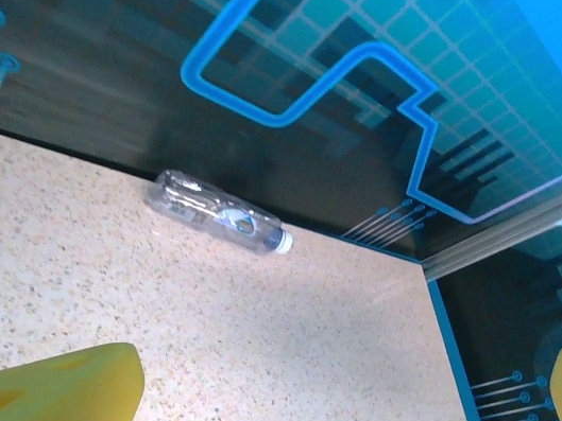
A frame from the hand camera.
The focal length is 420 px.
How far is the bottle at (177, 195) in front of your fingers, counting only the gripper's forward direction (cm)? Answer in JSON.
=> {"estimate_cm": 33.5}
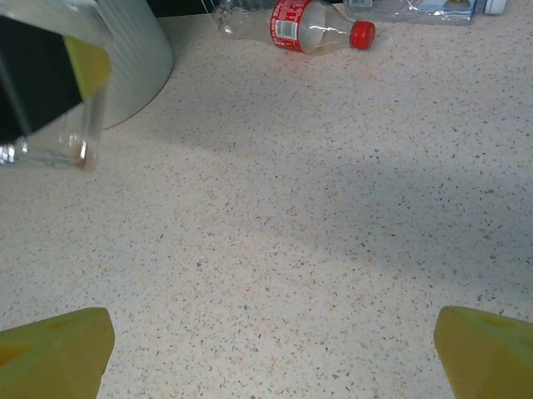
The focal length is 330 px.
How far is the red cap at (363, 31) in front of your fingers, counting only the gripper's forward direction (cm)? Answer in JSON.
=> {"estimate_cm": 35.1}
